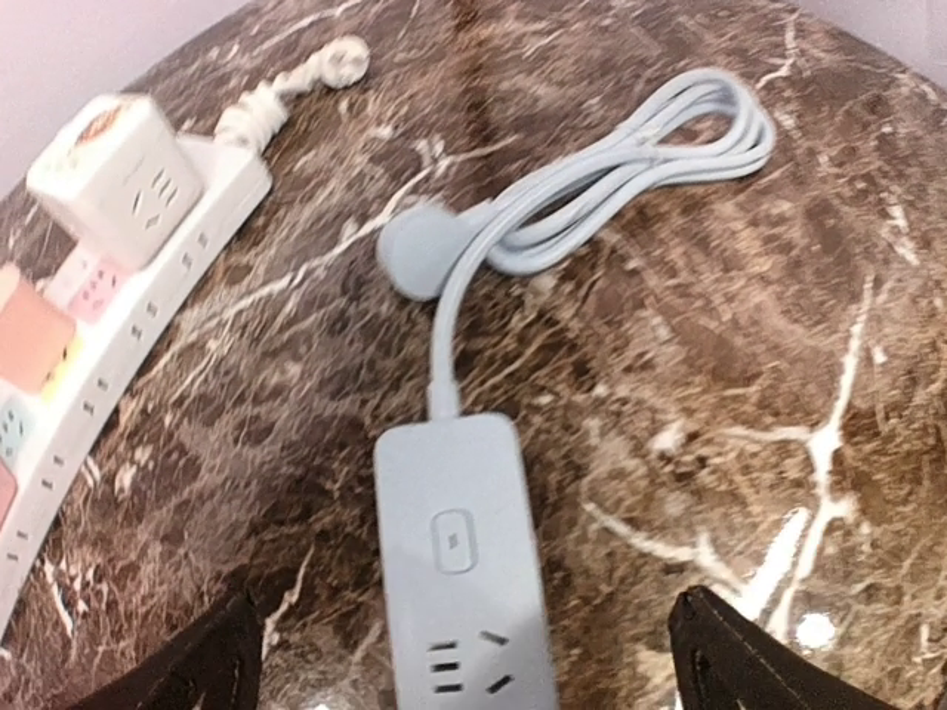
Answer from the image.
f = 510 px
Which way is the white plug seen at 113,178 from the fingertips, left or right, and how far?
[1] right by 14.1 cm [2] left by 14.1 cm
2
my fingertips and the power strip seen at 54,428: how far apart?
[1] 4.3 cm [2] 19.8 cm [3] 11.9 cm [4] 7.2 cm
2
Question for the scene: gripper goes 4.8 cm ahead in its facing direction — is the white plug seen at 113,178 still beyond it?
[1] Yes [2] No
1
